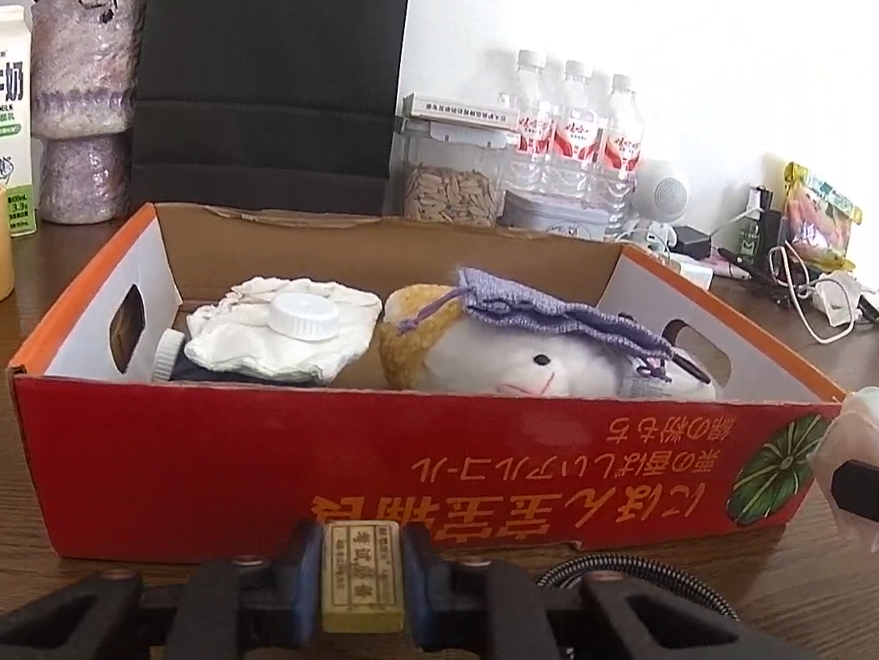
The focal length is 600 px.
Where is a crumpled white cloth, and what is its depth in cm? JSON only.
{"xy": [279, 341], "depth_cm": 23.2}
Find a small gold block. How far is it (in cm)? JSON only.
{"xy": [363, 578], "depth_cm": 12.3}
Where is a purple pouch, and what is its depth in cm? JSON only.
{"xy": [560, 317], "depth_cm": 22.9}
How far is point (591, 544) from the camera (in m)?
0.208
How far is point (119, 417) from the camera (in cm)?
15.1
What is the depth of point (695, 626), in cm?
7.4
